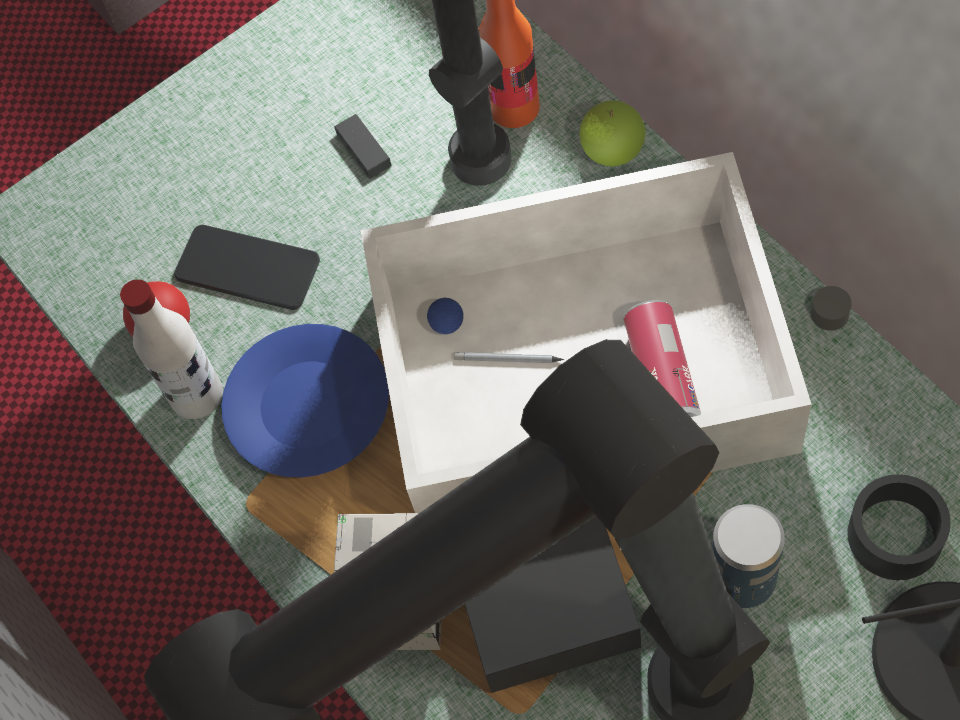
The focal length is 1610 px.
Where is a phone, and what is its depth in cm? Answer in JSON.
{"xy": [247, 267], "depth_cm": 182.2}
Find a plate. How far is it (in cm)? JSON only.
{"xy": [305, 400], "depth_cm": 174.2}
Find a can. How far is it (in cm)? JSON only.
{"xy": [662, 350], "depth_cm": 166.9}
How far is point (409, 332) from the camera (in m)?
1.768
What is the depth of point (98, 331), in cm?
181.3
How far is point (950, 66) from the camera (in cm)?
147.5
